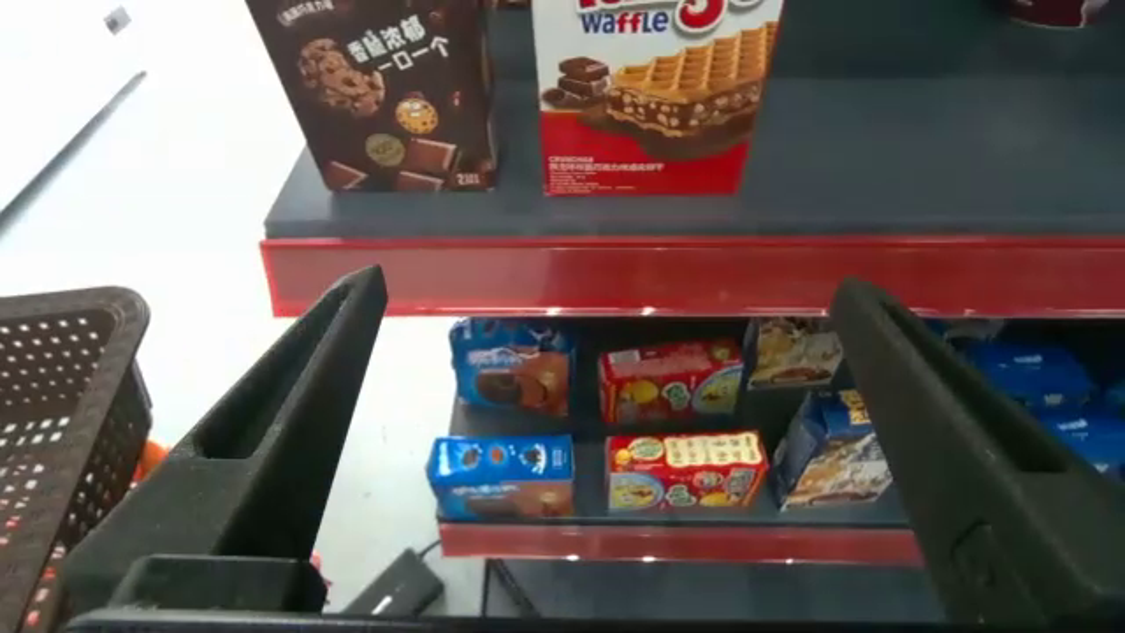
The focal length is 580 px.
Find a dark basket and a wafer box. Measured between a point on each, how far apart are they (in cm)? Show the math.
Dark basket: pixel (92, 343), depth ≈ 35.4 cm
Wafer box: pixel (654, 64), depth ≈ 22.4 cm
Difference across the image ≈ 34.7 cm
Depth difference = 35.4 − 22.4 = 13.0 cm
Straight-line distance = √(difference across the image² + depth difference²) = √(34.7² + 13.0²) = 37.1 cm
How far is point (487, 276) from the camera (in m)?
0.274
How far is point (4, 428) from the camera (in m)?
0.376
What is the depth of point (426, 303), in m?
0.283
